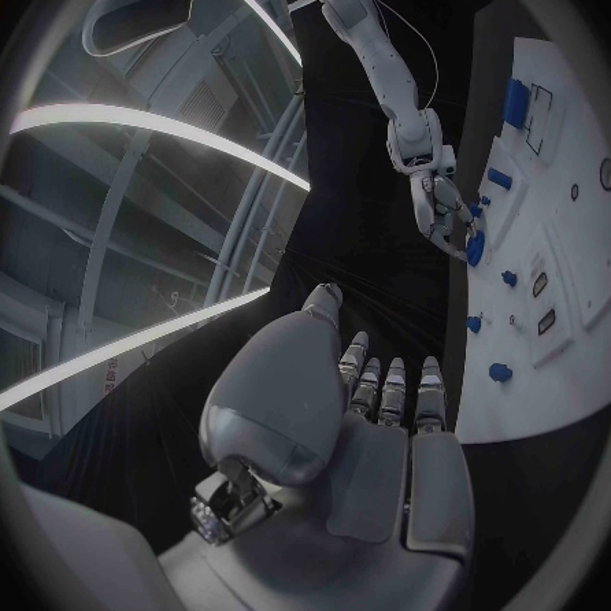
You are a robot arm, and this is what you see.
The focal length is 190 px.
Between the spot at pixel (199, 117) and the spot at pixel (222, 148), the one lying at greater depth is the spot at pixel (199, 117).
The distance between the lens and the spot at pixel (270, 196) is 2.5 m.
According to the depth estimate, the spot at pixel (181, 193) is 1.8 m from the camera.
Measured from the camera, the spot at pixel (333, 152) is 1.3 m away.
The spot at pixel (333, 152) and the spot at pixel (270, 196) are 1.4 m apart.
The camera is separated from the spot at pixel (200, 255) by 2.3 m.
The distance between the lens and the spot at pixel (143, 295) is 1.8 m.
